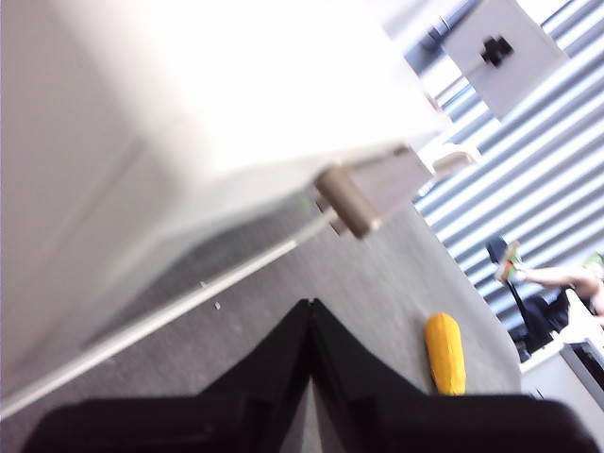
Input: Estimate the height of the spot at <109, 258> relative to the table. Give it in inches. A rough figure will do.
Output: 7 inches
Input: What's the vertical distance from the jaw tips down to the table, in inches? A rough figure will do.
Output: 7 inches
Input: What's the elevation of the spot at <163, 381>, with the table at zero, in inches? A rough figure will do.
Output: 0 inches
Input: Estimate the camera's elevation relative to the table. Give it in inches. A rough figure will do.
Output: 10 inches
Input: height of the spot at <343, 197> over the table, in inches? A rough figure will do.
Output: 7 inches
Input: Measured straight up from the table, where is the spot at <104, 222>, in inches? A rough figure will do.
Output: 7 inches
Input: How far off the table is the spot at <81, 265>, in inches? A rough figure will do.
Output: 6 inches
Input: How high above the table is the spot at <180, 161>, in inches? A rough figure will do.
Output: 8 inches
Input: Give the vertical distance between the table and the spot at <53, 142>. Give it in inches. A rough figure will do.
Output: 7 inches
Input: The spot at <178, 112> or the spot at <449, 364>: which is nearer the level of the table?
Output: The spot at <449, 364>
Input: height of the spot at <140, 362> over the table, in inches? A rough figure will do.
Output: 0 inches
